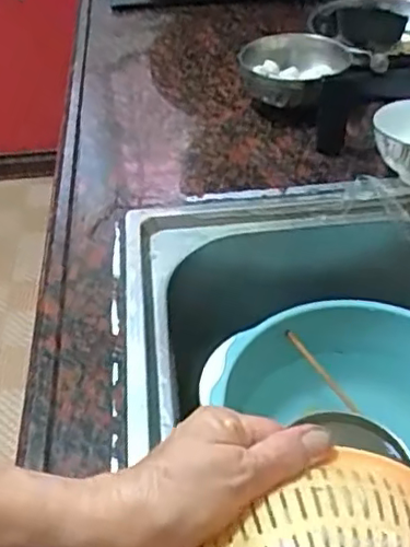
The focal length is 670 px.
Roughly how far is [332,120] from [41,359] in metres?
0.490

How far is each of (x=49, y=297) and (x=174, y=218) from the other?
0.532 ft

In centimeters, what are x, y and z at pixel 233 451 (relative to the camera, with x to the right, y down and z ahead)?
(1.3, 8.3, 30.9)

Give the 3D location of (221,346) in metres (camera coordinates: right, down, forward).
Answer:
(0.017, 0.074, 0.679)

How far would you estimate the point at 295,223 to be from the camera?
0.720 metres

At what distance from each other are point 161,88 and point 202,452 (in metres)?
0.784

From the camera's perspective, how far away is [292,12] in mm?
1259

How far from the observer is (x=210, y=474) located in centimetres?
29.9

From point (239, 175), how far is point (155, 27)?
1.551 feet

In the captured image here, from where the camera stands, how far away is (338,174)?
0.771 metres

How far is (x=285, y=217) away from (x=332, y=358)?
169mm

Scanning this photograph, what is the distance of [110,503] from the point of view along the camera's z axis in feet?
0.933

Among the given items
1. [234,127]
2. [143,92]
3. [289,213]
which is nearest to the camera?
[289,213]

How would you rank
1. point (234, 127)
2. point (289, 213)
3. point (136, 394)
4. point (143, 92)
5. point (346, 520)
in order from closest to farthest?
point (346, 520), point (136, 394), point (289, 213), point (234, 127), point (143, 92)

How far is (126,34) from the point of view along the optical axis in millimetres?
1143

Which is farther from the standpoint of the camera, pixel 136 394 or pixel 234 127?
pixel 234 127

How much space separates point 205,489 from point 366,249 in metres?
0.510

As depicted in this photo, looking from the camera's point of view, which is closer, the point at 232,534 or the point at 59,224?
the point at 232,534

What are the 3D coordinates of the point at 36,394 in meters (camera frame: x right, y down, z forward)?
(-0.134, 0.096, 0.533)

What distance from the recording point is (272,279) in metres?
0.801

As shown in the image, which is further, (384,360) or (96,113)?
(96,113)

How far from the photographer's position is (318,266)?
30.94 inches

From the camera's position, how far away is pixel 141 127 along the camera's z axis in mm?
916
